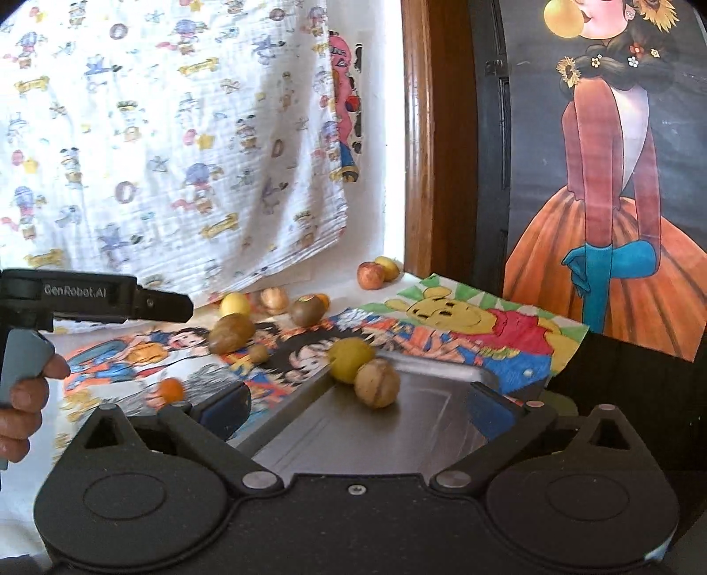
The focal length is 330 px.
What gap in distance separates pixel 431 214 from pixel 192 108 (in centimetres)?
53.4

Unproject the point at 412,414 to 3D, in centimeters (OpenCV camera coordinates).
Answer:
(5.7, 11.3, 32.5)

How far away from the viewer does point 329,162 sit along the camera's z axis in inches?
24.51

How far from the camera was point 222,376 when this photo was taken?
384 millimetres

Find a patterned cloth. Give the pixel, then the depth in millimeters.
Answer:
(176, 132), 408 millimeters

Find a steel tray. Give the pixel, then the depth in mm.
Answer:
(423, 429), 301 mm

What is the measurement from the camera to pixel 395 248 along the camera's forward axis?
80.3 cm

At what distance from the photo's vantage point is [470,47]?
672mm

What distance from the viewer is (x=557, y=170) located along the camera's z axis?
2.125 ft

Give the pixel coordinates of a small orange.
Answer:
(170, 389)

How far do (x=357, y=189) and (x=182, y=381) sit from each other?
0.56 metres

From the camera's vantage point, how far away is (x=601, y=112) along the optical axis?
513 millimetres

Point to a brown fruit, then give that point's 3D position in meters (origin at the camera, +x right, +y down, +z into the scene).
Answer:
[230, 332], at (-0.175, 0.038, 0.434)

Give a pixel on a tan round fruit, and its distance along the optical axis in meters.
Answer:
[376,382], 0.325 meters

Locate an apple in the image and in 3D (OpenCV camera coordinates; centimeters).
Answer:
[370, 274], at (2.8, -6.3, 70.2)

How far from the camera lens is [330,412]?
33.3cm

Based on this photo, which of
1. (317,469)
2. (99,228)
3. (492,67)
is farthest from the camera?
(492,67)

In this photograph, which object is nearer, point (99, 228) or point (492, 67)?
point (99, 228)

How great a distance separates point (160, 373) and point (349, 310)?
1.113 ft

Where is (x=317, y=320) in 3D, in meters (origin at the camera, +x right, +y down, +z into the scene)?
(-0.064, 0.026, 0.537)

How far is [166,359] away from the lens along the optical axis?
0.42 meters

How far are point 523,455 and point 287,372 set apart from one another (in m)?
0.37

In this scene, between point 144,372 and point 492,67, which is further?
point 492,67
